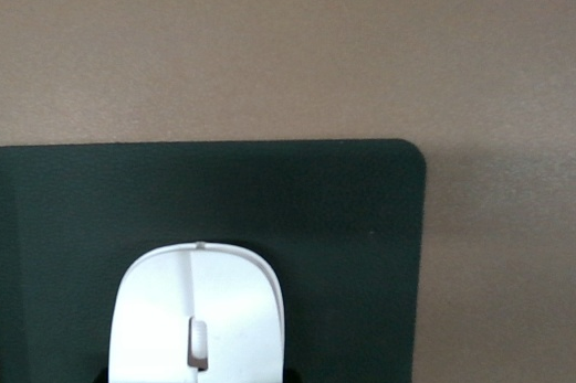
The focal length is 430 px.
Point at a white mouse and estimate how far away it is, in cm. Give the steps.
Position in the image: (197, 305)
Edges: (109, 376), (283, 370)
Size in pixels = √((283 - 109)² + (376 - 370)²) = 174 px
Physical size ≈ 5.6 cm
Depth = focal length · physical size / size in pixels = 430 · 5.6 / 174 = 13.8 cm
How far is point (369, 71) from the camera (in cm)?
14.4
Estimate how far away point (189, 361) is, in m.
0.134
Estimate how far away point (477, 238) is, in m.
0.152
